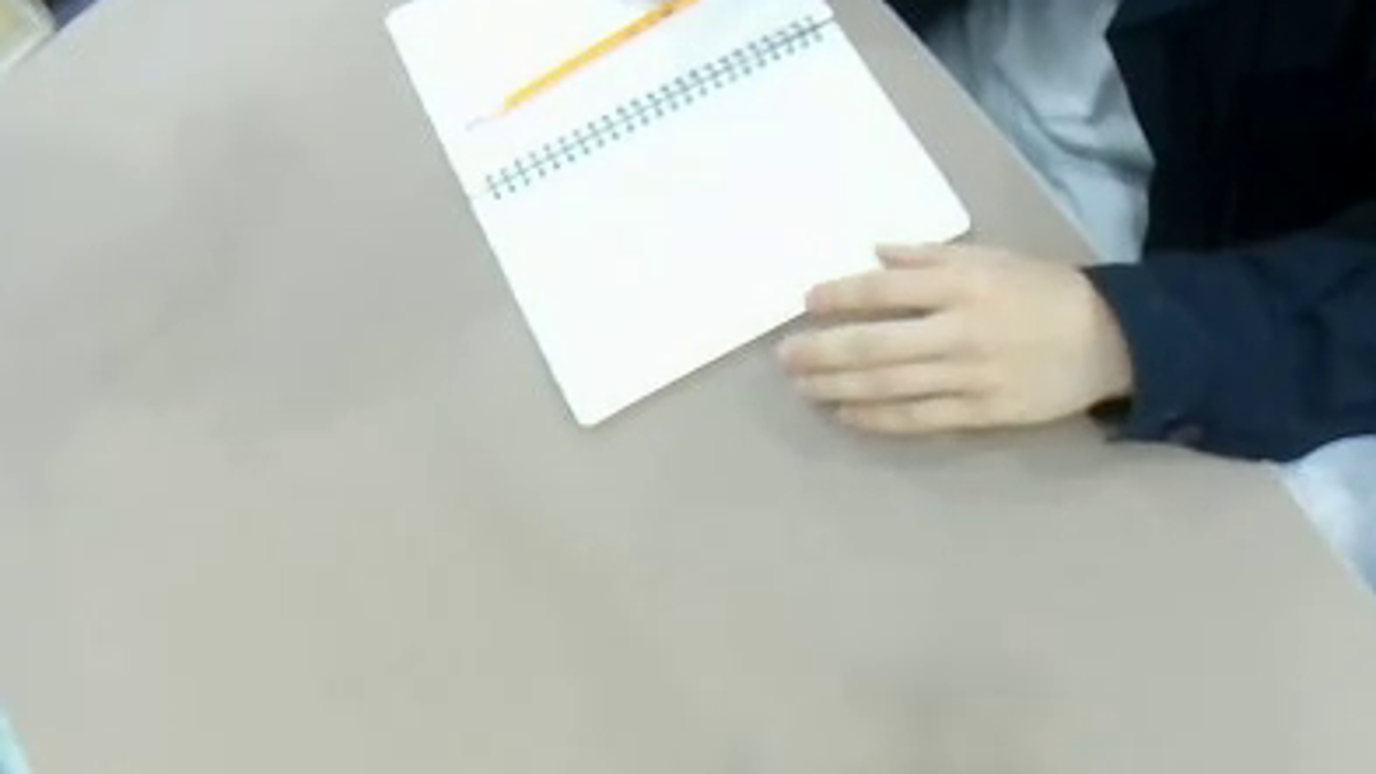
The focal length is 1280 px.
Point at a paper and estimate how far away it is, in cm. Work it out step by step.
Location: (666, 201)
Endpoints: (486, 222), (843, 36)
Size in the image = √((843 - 486)² + (222 - 36)²) = 403 px
Actual size ≈ 20.7 cm
Distance from the camera = focal length · actual size / size in the image = 1280 · 20.7 / 403 = 65.7 cm
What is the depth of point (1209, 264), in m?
0.55
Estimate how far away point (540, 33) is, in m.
0.64
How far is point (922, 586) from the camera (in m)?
0.57
